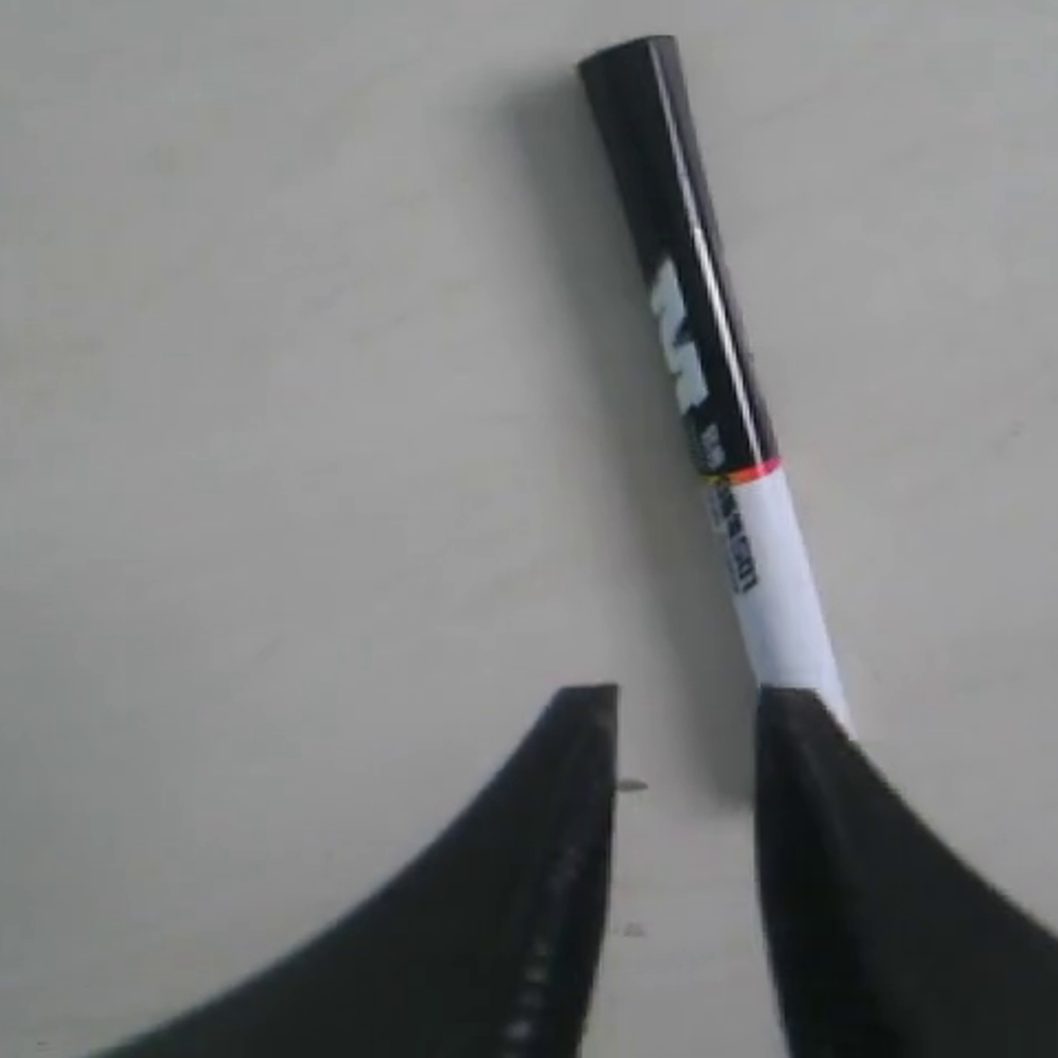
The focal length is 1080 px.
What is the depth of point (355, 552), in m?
0.204
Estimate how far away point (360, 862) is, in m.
0.217
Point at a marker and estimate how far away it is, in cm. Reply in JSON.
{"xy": [633, 82], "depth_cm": 18.1}
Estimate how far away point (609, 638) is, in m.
0.209
